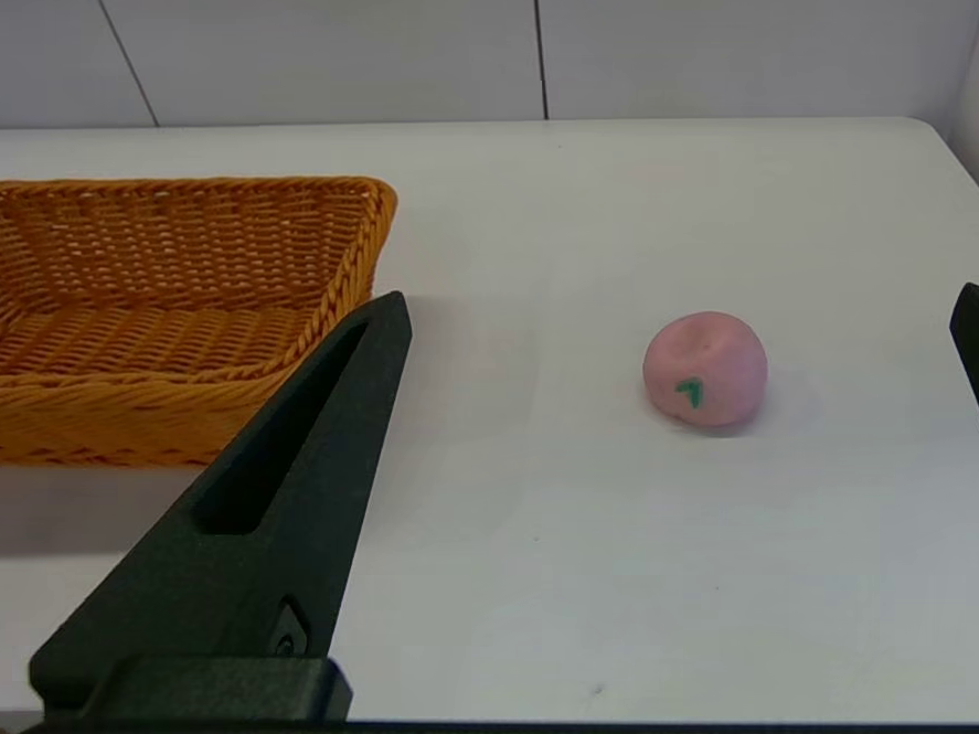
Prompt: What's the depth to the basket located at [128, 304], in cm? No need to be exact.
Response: 46cm.

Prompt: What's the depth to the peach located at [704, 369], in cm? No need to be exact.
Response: 35cm.

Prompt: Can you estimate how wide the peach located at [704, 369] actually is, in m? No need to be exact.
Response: 0.06m.

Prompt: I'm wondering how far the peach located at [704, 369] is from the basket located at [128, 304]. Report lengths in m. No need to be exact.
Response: 0.38m.

